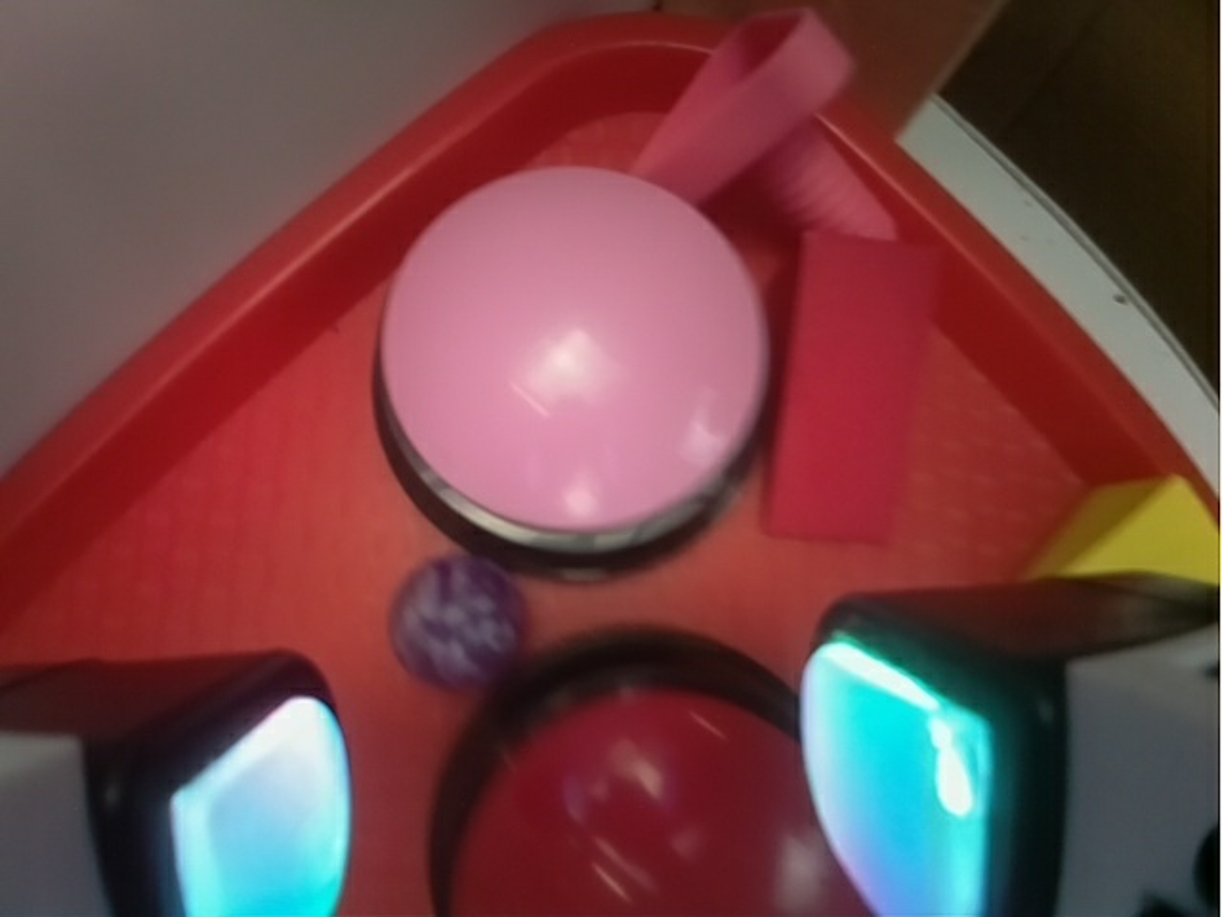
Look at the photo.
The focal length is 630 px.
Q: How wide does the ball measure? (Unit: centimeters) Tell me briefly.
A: It's about 2.7 centimetres across.
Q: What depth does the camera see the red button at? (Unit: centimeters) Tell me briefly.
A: Around 10.6 centimetres.
